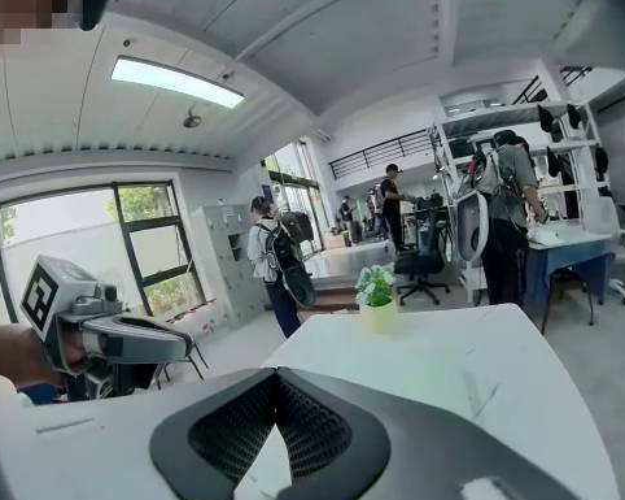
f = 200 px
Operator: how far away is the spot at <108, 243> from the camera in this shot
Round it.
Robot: Close to 180 cm.
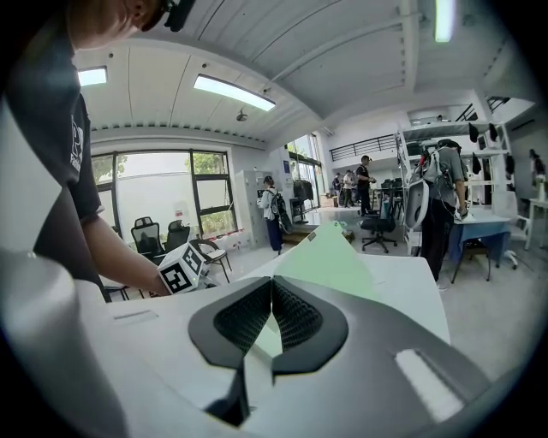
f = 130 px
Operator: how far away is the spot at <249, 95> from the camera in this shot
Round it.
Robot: Close to 136 cm.
